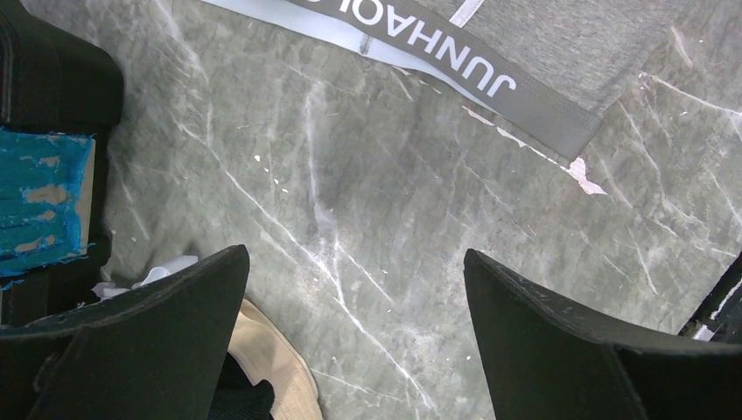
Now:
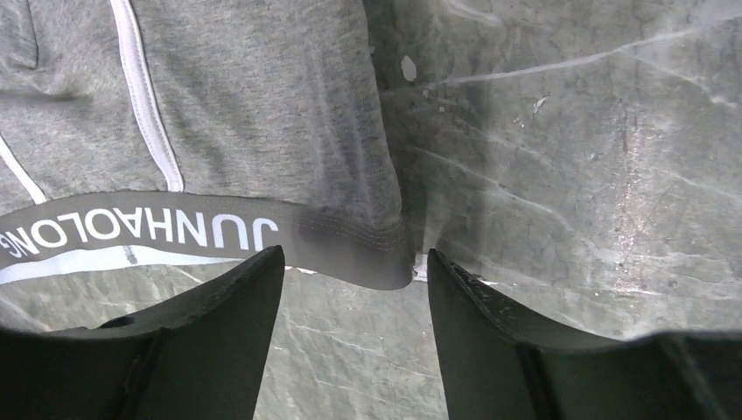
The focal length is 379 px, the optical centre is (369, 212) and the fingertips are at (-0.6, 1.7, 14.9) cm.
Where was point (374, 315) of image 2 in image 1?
[525, 182]
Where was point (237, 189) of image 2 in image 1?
[503, 50]
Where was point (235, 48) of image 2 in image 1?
out of view
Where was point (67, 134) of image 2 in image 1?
out of view
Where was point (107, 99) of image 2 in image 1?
out of view
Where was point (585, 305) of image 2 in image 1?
[641, 227]
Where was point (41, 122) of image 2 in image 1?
out of view
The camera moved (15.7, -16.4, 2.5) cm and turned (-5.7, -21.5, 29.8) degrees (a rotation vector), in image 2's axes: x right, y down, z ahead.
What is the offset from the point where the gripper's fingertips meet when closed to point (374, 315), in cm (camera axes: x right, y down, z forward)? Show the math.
Same point in image 1: (525, 182)
Lens distortion: small
Without the rotation = (525, 182) rotated by (5.7, 21.5, -29.8) degrees = (670, -7)
Disparity in y = -7 − 315 = -322 px
Pixels from centre = -7 − 212 = -219 px
Depth = (focal length × move down − pixels from centre × move ahead) ÷ disparity = (379 × (-16.4) − (-219) × 2.5) ÷ (-322) = (-6215.6 − (-547.5)) ÷ (-322) = -5668.1 ÷ (-322) = 17.6 cm
Right of the camera = (x − centre x) × depth ÷ focal length = (374 − 369) × 17.6 ÷ 379 = 0.2 cm
Down from the camera = (y − centre y) × depth ÷ focal length = (315 − 212) × 17.6 ÷ 379 = 4.8 cm
Offset = (right, down, depth) − fingertips = (0.2, 4.8, 17.6) − (-0.6, 1.7, 14.9) = (0.8, 3.1, 2.7) cm
Between the fingers? no
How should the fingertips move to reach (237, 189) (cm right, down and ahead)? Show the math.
Same point in image 1: (503, 50)
Lens distortion: small
Without the rotation = (503, 50) rotated by (5.7, 21.5, -29.8) degrees = (556, -132)
Disparity in y = -132 − 189 = -321 px
Pixels from centre = -132 − 212 = -344 px
Depth = (focal length × move down − pixels from centre × move ahead) ÷ disparity = (379 × (-16.4) − (-344) × 2.5) ÷ (-321) = (-6215.6 − (-860)) ÷ (-321) = -5355.6 ÷ (-321) = 16.7 cm
Right of the camera = (x − centre x) × depth ÷ focal length = (237 − 369) × 16.7 ÷ 379 = -5.8 cm
Down from the camera = (y − centre y) × depth ÷ focal length = (189 − 212) × 16.7 ÷ 379 = -1.0 cm
Offset = (right, down, depth) − fingertips = (-5.8, -1.0, 16.7) − (-0.6, 1.7, 14.9) = (-5.2, -2.7, 1.8) cm
Between the fingers? no
